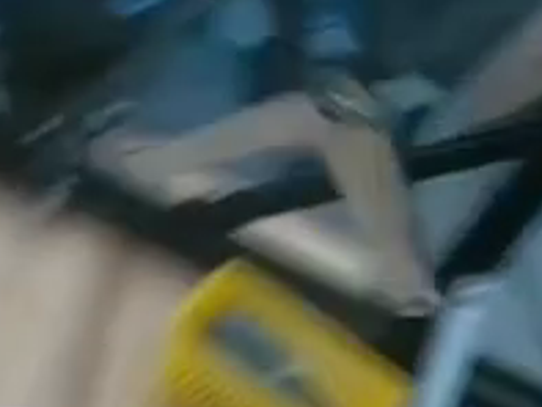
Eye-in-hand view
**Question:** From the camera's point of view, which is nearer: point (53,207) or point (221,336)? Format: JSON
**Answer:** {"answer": "point (221,336)"}

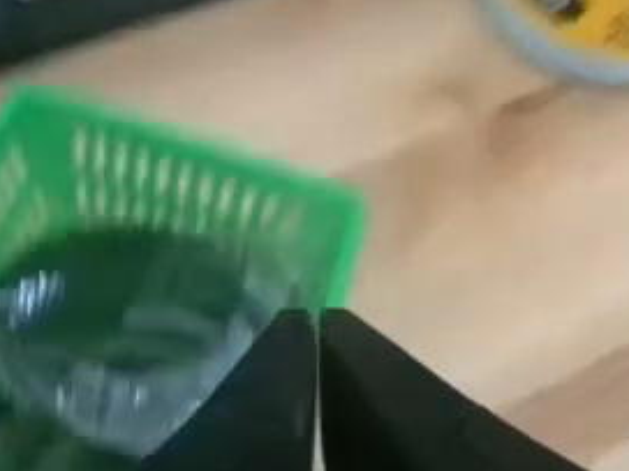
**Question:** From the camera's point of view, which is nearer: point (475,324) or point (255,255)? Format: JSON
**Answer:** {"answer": "point (255,255)"}

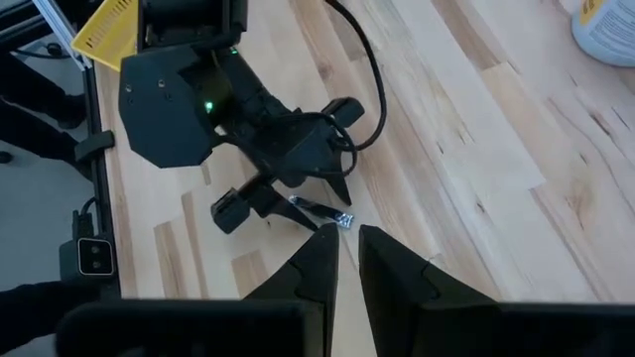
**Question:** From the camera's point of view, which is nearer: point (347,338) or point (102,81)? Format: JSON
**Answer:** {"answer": "point (347,338)"}

